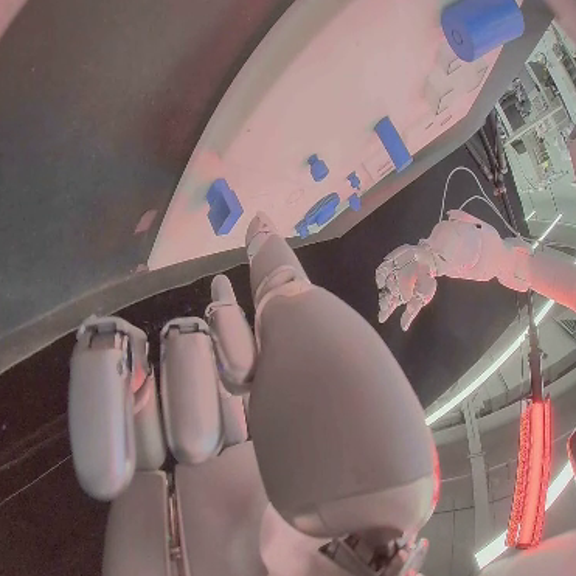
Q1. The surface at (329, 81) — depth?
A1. roughly 9 cm

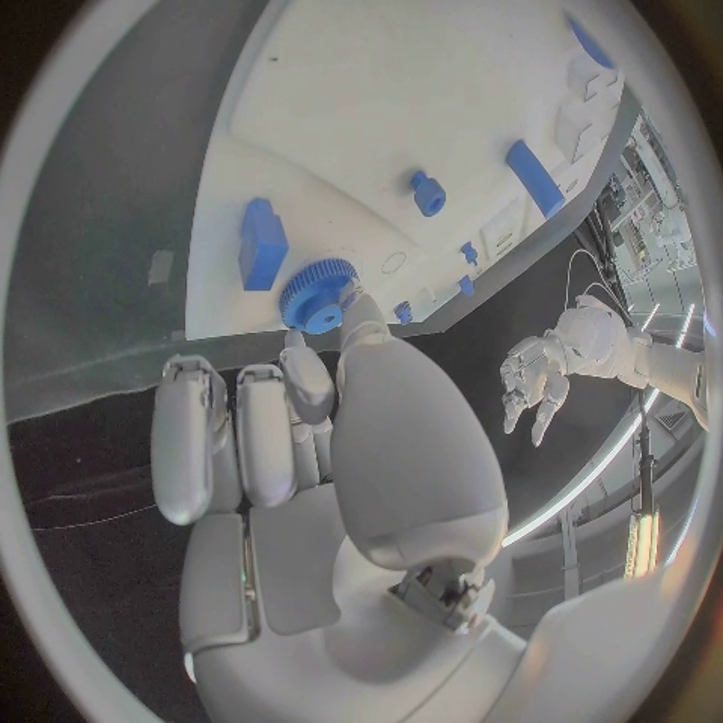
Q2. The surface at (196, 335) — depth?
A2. roughly 12 cm

